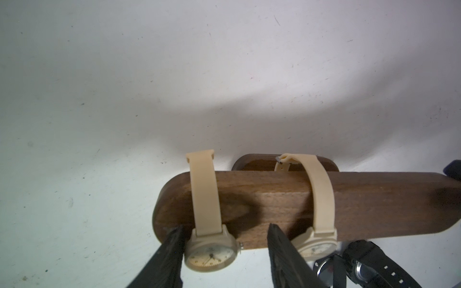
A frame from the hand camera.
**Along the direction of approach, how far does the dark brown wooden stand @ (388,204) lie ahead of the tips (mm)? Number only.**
18

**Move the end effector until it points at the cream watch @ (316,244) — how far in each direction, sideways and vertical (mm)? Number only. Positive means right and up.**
(+52, -5)

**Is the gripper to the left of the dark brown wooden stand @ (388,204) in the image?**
Yes.

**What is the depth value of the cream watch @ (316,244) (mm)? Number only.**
94

